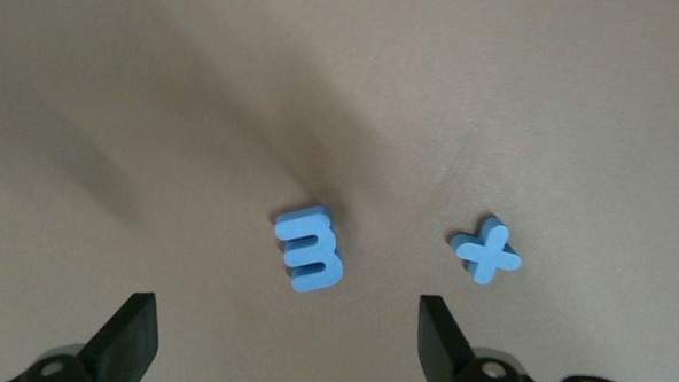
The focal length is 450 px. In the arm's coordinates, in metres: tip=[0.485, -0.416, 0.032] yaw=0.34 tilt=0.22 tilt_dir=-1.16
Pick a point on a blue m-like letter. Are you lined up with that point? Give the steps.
Blue m-like letter: at (312, 248)
Where the gripper would land: (290, 269)
Offset right in the image ≈ 0.009 m
Offset up in the image ≈ 0.011 m
Image right, in the arm's axes = (cos(yaw), sin(yaw)) = (cos(0.34), sin(0.34)) = (0.943, 0.333)
Image up, in the arm's axes = (-sin(yaw), cos(yaw)) = (-0.333, 0.943)
Move = offset right · image right + offset up · image up = 0.009 · (0.943, 0.333) + 0.011 · (-0.333, 0.943) = (0.005, 0.013) m
New position = tip + move = (0.485, -0.416) + (0.005, 0.013) = (0.490, -0.403) m
Length of the move = √(0.005² + 0.013²) = 0.014 m
Lined up (within 0.02 m)? 0.014 < 0.02, so yes
